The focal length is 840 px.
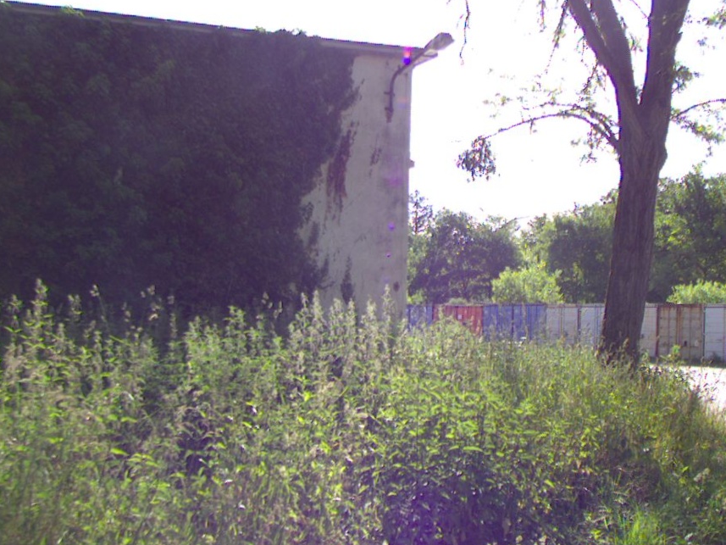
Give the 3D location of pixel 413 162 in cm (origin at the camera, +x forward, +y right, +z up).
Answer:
(1450, 87, 180)

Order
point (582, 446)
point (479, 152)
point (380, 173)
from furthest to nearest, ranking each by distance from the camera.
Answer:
point (380, 173), point (479, 152), point (582, 446)

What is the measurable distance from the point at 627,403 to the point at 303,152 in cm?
794

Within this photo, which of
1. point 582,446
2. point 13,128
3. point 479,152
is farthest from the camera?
point 479,152

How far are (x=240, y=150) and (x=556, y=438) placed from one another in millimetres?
8276

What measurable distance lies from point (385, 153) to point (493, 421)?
29.4ft

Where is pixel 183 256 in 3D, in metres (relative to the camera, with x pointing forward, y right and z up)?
(11.82, -2.51, 0.21)

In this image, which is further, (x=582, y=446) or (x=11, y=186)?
(x=11, y=186)

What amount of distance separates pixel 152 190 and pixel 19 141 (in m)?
1.78

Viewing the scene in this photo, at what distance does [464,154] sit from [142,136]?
171 inches

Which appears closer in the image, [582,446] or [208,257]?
[582,446]

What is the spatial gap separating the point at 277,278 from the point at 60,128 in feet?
12.0

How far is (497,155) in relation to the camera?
39.4 feet

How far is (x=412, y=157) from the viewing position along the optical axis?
14.5 metres

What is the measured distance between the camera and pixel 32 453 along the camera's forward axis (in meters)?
4.19

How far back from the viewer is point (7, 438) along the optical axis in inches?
155

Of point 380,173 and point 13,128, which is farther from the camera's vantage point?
point 380,173

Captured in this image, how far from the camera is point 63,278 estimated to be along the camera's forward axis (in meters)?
11.0

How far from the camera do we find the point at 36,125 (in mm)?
10796

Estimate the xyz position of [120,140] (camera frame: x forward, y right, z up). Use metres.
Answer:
(11.47, -3.24, 1.69)

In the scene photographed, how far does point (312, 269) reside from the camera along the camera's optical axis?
12967 mm

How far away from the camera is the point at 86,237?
11087 millimetres

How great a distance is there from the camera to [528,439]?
4.74 metres
